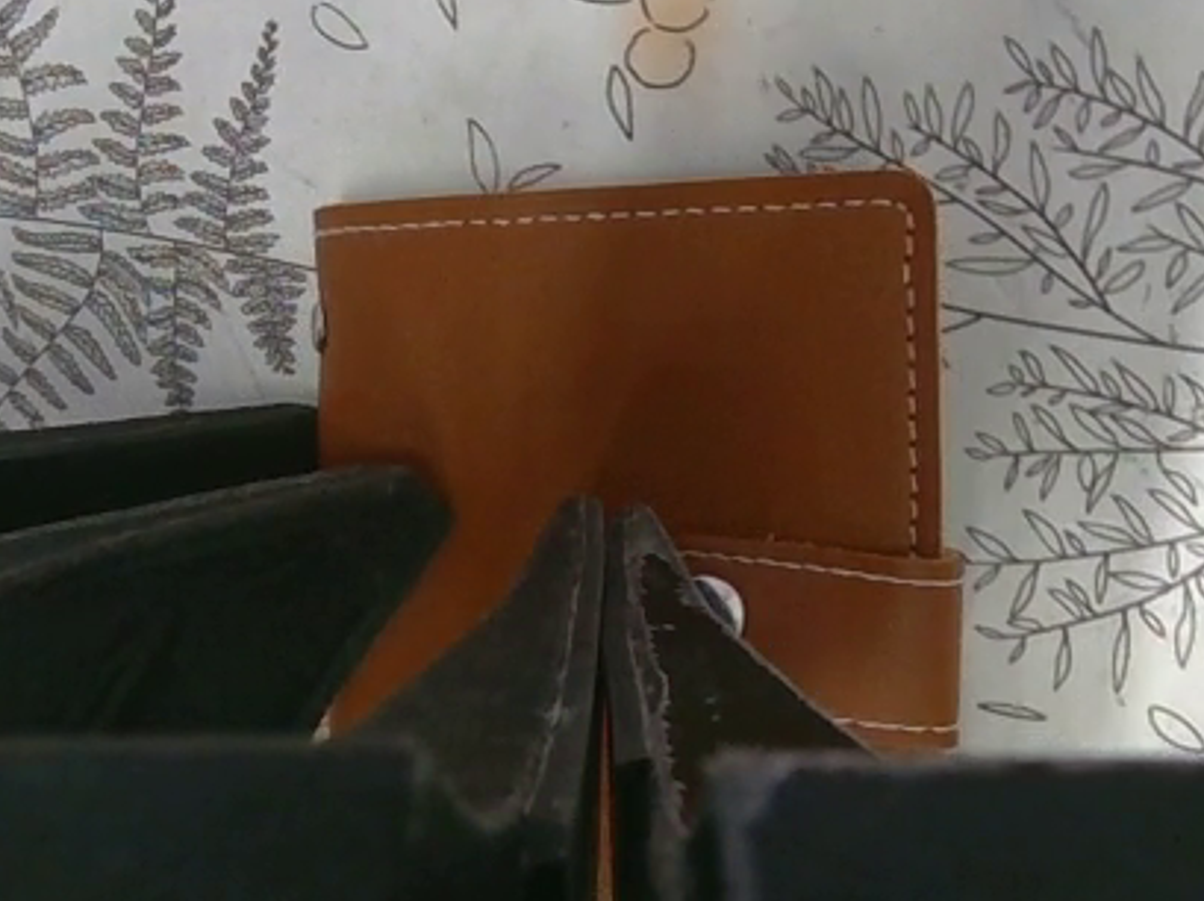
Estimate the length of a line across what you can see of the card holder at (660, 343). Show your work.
True size ≈ 6.3 cm
Edges: (430, 478), (936, 458)
Size in pixels = √((936 − 430)² + (478 − 458)²) = 506 px
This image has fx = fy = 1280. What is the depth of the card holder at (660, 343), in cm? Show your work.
Distance = focal length × true size ÷ size in pixels = 1280 × 6.3 ÷ 506 = 15.9 cm
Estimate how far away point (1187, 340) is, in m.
0.147
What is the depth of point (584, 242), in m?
0.154
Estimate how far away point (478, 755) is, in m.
0.077
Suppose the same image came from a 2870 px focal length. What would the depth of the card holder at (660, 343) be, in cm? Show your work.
Distance = focal length × true size ÷ size in pixels = 2870 × 6.3 ÷ 506 = 35.7 cm
